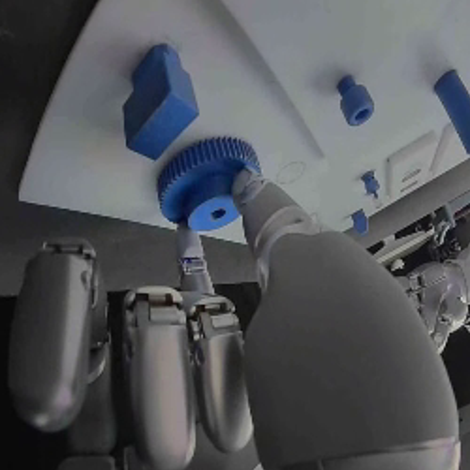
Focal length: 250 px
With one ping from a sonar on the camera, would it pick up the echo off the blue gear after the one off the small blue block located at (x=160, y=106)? Yes
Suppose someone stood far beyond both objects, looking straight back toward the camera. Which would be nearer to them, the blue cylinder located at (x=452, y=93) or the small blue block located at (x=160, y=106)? The blue cylinder
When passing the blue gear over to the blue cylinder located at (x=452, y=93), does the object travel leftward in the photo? No
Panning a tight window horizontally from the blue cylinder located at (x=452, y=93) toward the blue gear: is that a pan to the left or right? Left
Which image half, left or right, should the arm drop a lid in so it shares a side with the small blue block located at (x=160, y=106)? Left
